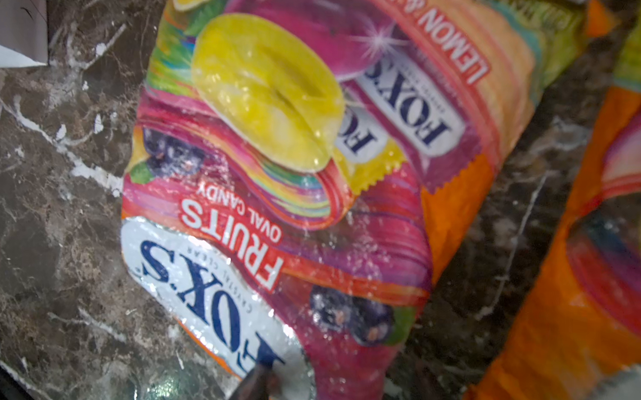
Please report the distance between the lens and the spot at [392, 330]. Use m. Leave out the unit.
0.071
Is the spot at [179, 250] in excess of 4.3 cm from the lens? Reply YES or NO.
YES
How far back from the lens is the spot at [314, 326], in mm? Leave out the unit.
80
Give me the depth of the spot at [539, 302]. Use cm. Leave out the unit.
6.5
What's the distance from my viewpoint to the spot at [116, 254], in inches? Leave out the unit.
6.7
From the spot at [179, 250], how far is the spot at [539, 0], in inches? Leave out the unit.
4.7
